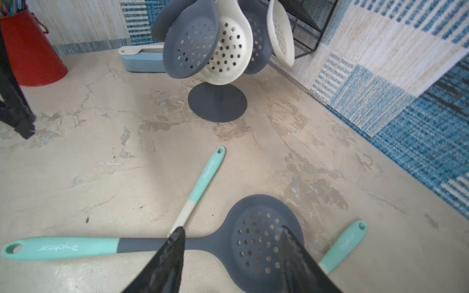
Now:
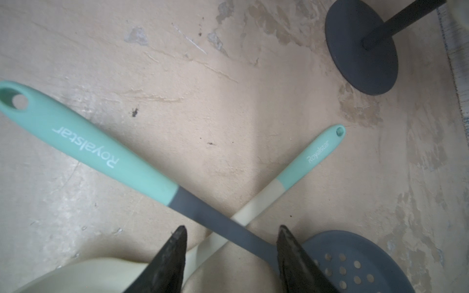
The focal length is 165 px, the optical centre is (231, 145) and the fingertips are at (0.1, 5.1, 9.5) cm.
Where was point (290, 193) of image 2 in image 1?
[206, 202]
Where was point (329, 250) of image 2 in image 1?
[246, 216]
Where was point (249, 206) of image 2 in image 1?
[174, 225]
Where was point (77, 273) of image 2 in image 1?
out of view
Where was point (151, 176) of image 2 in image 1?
[101, 242]
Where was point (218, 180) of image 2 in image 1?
[153, 224]
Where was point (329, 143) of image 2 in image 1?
[214, 160]
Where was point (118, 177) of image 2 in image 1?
[81, 254]
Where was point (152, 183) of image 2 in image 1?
[103, 245]
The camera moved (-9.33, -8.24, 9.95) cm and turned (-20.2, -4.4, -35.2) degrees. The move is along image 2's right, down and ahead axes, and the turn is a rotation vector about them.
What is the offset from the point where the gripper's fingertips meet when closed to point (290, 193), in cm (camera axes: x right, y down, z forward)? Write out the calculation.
Match in image 1: (206, 202)
Lens distortion: small
Without the rotation = (206, 202) rotated by (20.2, 4.4, 35.2) degrees = (209, 125)
Parallax in x = 209 - 290 = -81 px
Pixels from centre = 209 - 231 = -22 px
Depth = (focal length * move right - pixels from centre * move ahead) / parallax = (165 * (-9.33) - (-22) * 9.95) / (-81) = (-1539.45 - (-218.9)) / (-81) = -1320.55 / (-81) = 16.3 cm
Right of the camera ~ 5.8 cm
Down from the camera ~ 4.5 cm
From the fingertips = (right, down, depth) - fingertips = (5.8, 4.5, 16.3) - (0.1, 5.1, 9.5) = (5.7, -0.6, 6.8) cm
Would closing now pinch that exact spot? no
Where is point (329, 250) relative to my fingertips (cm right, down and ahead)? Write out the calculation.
Match in image 1: (246, 216)
Lens distortion: small
Without the rotation = (246, 216) rotated by (20.2, 4.4, 35.2) degrees = (233, 157)
Parallax in x = 233 - 329 = -96 px
Pixels from centre = 233 - 231 = 2 px
Depth = (focal length * move right - pixels from centre * move ahead) / parallax = (165 * (-9.33) - 2 * 9.95) / (-96) = (-1539.45 - 19.9) / (-96) = -1559.35 / (-96) = 16.2 cm
Right of the camera ~ 9.6 cm
Down from the camera ~ 9.7 cm
From the fingertips = (right, down, depth) - fingertips = (9.6, 9.7, 16.2) - (0.1, 5.1, 9.5) = (9.5, 4.6, 6.7) cm
Would closing now pinch that exact spot? no
